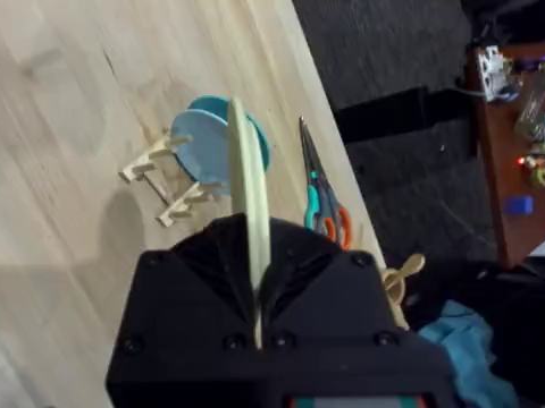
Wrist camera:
In this image, which is closer: point (84, 264) or point (270, 75)? -> Point (84, 264).
Give me the depth of point (117, 247). Measure in cm. -> 45.3 cm.
Depth reading at point (376, 47) in cm? -> 227.3 cm.
distance from camera to point (382, 69) in cm? -> 230.0 cm.
